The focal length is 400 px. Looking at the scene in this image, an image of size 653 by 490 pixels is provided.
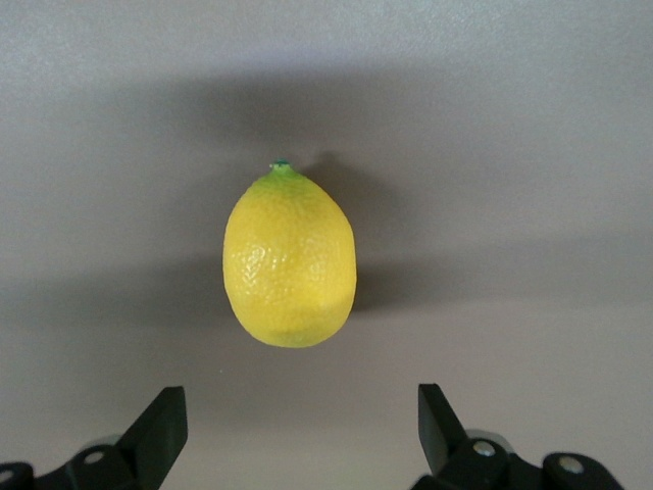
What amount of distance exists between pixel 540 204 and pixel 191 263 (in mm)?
196

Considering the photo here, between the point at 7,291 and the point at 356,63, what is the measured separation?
0.851ft

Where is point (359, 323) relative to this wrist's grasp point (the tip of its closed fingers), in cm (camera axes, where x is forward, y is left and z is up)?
(8.0, -3.0, 1.3)

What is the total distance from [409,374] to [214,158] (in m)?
0.180

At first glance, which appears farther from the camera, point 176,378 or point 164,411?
point 176,378

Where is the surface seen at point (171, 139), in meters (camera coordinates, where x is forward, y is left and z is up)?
(0.201, 0.080, 0.055)

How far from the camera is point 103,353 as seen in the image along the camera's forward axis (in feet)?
0.893

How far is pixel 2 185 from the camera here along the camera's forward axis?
220 millimetres

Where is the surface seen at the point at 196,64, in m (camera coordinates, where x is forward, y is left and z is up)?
(0.185, 0.062, 0.086)

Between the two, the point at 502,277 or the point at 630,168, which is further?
the point at 502,277

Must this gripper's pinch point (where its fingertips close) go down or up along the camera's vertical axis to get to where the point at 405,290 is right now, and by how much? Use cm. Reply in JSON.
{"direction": "up", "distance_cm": 3.4}

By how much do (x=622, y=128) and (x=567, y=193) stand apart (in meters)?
0.036

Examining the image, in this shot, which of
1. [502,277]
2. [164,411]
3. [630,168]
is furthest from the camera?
[502,277]

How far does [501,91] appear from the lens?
18.0 centimetres

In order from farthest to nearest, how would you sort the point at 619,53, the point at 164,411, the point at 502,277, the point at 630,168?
the point at 502,277
the point at 630,168
the point at 619,53
the point at 164,411

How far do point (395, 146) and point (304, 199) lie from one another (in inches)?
2.27

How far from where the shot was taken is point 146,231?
226 millimetres

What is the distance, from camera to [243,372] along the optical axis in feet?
0.885

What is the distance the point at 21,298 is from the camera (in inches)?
10.07

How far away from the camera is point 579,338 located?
237mm

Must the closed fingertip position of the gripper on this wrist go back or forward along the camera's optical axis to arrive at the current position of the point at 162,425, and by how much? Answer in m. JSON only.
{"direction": "back", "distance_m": 0.036}

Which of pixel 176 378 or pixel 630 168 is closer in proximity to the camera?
pixel 630 168

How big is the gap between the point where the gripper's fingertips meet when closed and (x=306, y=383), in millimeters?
111

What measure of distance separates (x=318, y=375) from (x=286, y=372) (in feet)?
0.073

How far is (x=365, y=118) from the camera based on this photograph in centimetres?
19.0

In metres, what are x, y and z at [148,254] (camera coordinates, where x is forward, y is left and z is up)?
(0.233, 0.107, -0.005)

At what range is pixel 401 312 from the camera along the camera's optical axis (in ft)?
0.781
